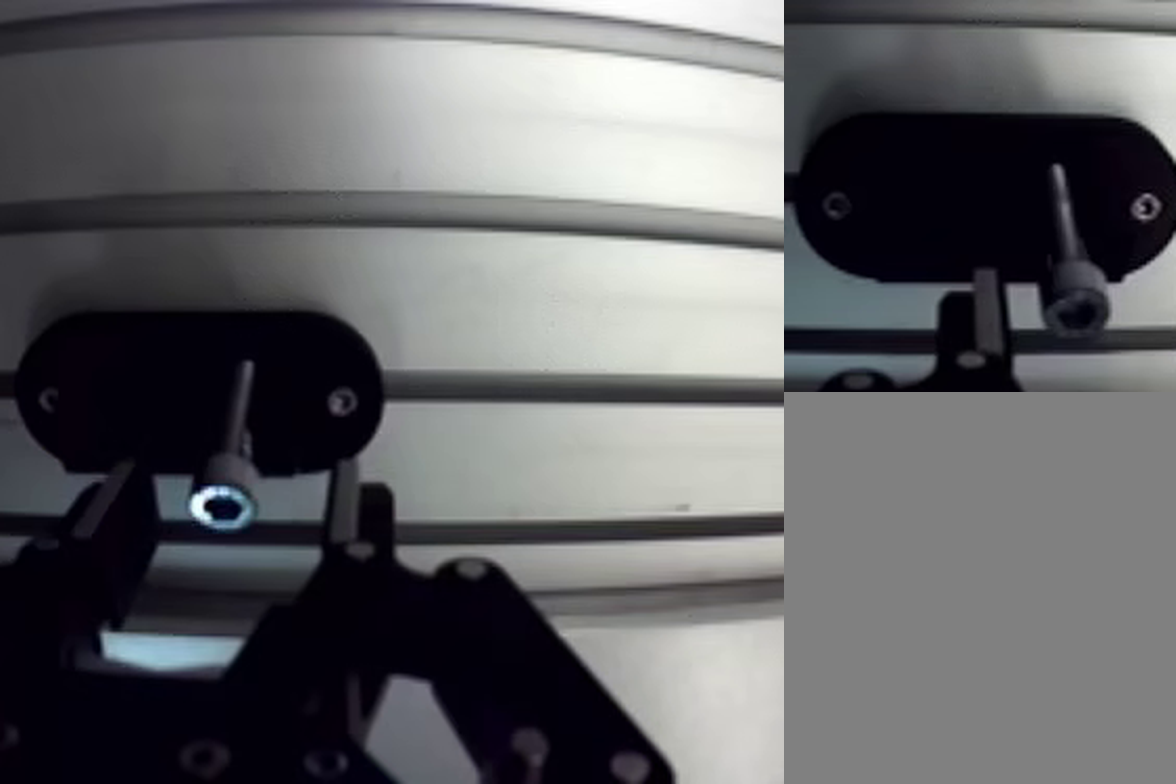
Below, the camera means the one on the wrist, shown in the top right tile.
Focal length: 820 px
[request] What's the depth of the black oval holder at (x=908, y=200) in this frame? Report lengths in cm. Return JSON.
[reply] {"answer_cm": 20.8}
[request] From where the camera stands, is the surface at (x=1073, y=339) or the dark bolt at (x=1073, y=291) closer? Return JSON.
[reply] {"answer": "dark bolt at (x=1073, y=291)"}
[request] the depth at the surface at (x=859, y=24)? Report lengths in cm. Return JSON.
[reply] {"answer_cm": 20.1}
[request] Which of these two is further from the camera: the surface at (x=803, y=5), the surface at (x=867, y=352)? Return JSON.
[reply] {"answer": "surface at (x=867, y=352)"}
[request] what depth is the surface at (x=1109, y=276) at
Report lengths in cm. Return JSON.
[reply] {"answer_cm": 21.9}
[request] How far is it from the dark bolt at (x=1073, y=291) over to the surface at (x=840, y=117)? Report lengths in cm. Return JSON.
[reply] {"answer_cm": 7.9}
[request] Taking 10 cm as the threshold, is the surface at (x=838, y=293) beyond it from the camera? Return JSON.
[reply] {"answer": true}
